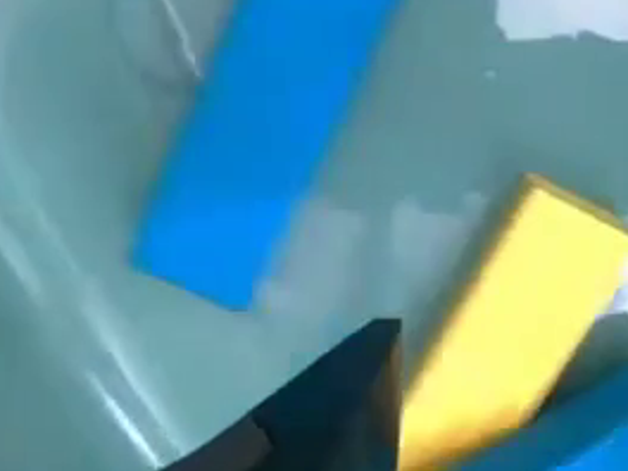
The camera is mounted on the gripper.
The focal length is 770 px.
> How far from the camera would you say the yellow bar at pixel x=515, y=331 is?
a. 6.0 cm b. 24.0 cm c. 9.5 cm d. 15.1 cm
d.
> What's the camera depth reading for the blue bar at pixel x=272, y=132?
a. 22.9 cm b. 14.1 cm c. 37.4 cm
b.
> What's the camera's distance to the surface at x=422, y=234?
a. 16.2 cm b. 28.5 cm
a.
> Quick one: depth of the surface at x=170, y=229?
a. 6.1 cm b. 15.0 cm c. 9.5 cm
b.
